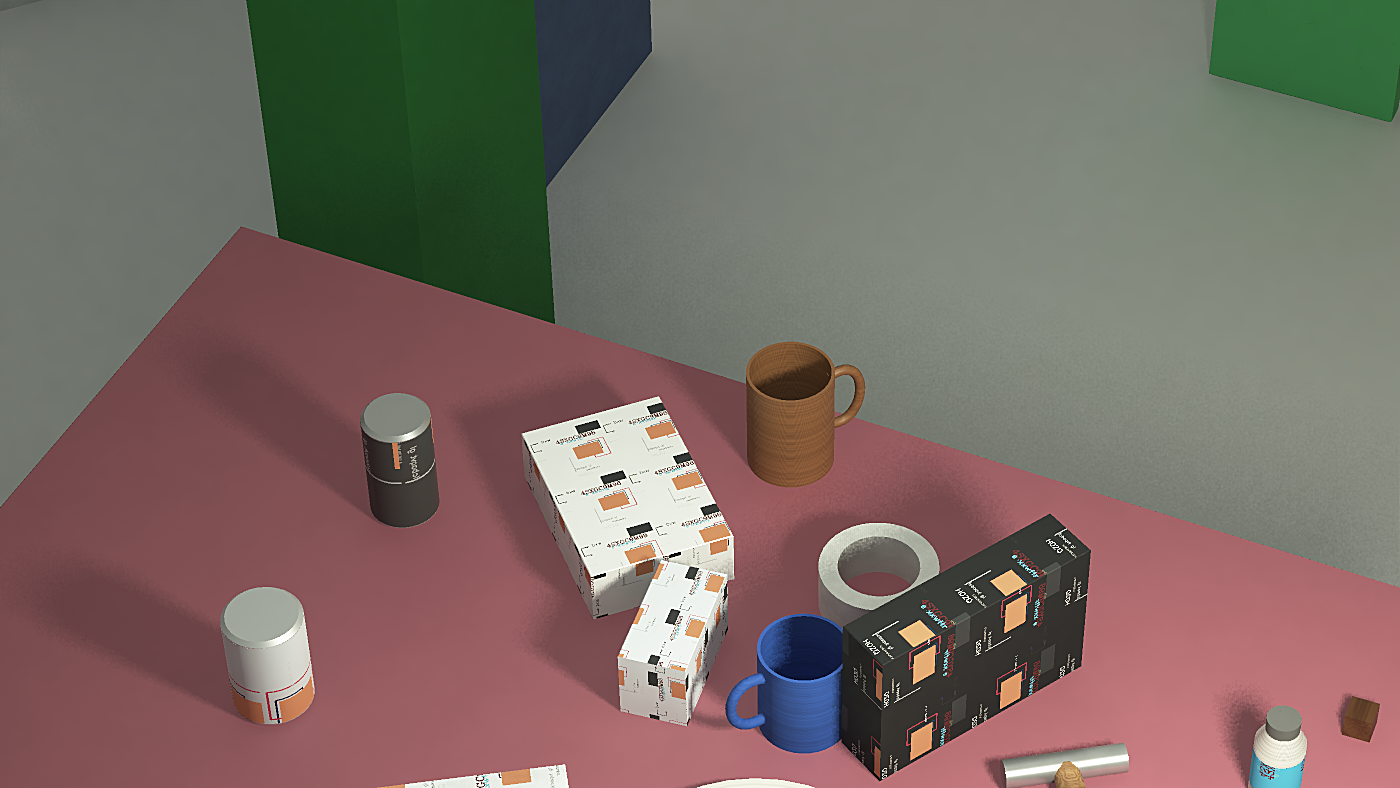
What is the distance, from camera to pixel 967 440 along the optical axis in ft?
15.139

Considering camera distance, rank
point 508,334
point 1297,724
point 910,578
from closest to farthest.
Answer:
point 1297,724 → point 910,578 → point 508,334

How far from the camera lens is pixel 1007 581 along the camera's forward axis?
3.049 meters

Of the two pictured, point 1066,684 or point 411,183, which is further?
point 411,183

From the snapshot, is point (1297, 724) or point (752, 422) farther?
point (752, 422)

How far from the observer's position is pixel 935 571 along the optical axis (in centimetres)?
320.5

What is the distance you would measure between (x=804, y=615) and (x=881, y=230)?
1.873m

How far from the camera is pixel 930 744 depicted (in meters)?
3.102

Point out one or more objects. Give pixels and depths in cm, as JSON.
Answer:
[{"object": "can", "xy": [267, 655], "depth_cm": 308.1}, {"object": "block", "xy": [1360, 719], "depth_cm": 309.6}]

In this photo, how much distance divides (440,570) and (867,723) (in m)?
0.467

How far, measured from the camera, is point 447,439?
11.191ft

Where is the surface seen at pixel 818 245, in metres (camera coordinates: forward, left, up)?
(4.901, -0.166, 0.208)

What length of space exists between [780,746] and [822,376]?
0.404 m

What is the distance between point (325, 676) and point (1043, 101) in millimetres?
2217

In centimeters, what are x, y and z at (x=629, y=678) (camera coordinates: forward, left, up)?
(311.7, 6.3, -25.3)

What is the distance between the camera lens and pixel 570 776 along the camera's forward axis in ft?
10.168

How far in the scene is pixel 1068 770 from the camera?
10.040ft

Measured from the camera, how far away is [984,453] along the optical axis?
4596 mm
